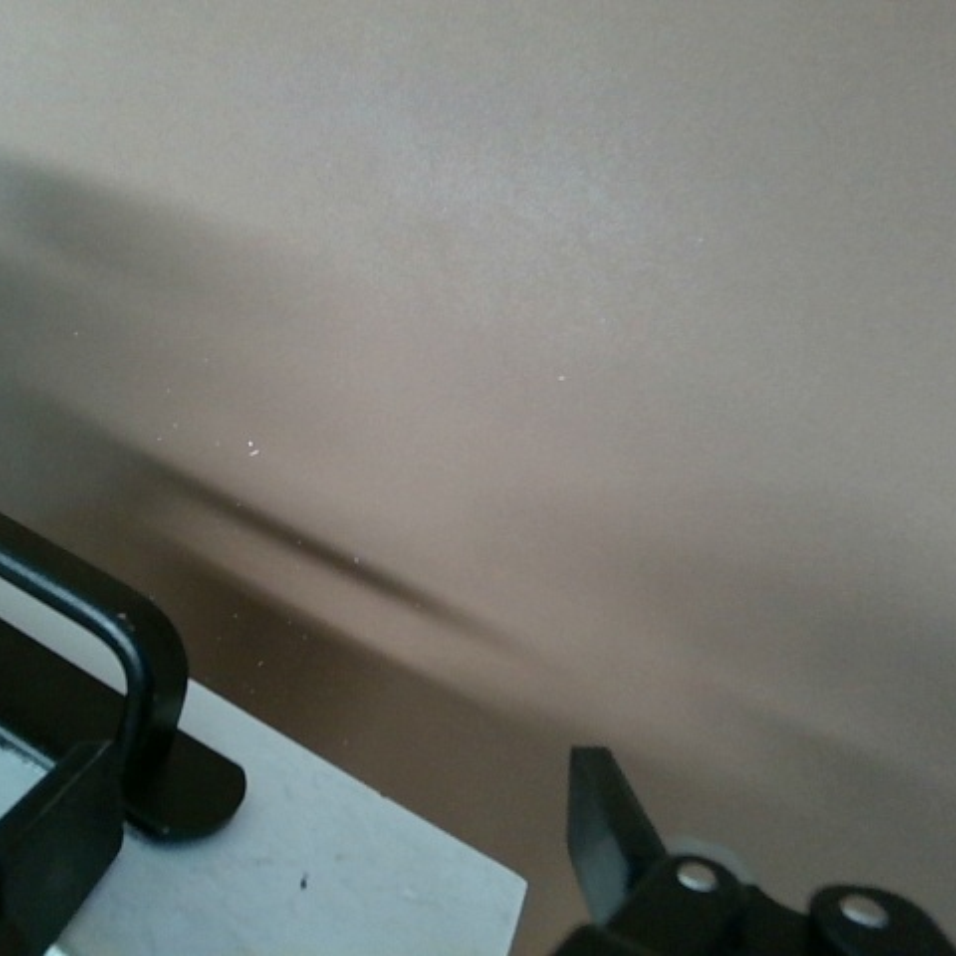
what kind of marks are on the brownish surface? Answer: it has a few tiny white specks scattered over it.
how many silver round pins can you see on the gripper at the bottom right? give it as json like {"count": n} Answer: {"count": 2}
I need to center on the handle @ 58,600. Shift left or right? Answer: left
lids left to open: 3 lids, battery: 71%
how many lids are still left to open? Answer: 3 lids
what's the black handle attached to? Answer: it's on top of a flat white panel.
